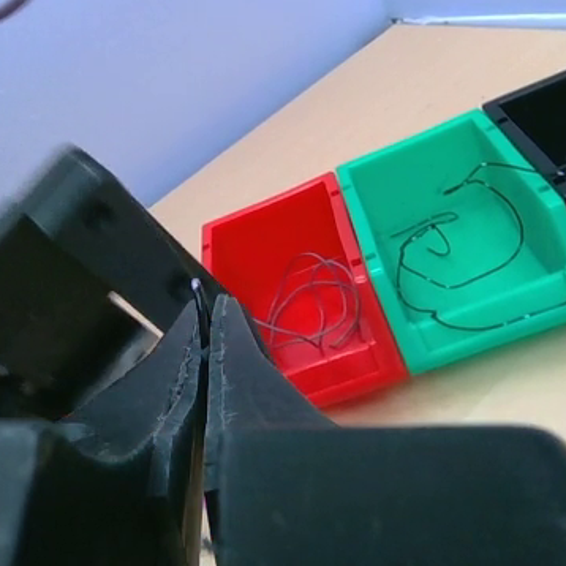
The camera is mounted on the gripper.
**Which half of the photo should I crop off to remove the green plastic bin at <479, 266>, left or right?**
Right

**Suppose the picture is rotated 270 degrees counterclockwise. Is the green plastic bin at <479, 266> then in the top or bottom half?**
Bottom

